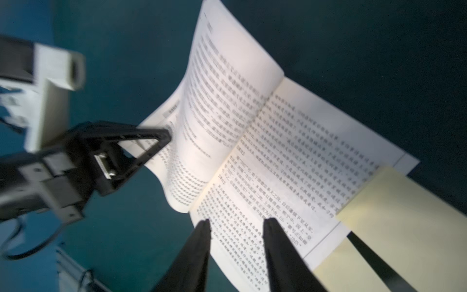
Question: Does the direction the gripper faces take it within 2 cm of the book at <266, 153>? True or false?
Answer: false

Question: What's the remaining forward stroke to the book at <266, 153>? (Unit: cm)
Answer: That'd be 8.2 cm.

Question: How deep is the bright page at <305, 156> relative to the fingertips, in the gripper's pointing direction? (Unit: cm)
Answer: I'd say 6.8 cm.

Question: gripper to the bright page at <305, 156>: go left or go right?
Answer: Right, no doubt.

